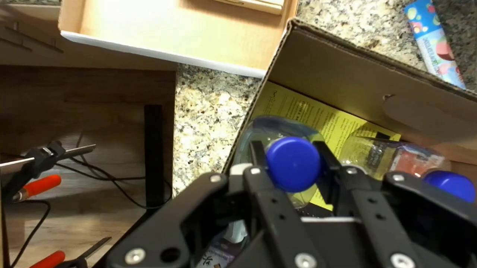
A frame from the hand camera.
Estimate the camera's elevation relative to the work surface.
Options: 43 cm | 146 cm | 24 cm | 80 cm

43 cm

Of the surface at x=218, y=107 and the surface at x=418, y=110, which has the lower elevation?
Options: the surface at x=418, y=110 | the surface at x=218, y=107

the surface at x=218, y=107

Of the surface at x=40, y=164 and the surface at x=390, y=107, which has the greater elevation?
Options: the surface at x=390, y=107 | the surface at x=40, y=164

the surface at x=390, y=107

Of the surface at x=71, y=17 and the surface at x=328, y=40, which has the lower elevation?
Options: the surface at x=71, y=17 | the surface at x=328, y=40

the surface at x=71, y=17

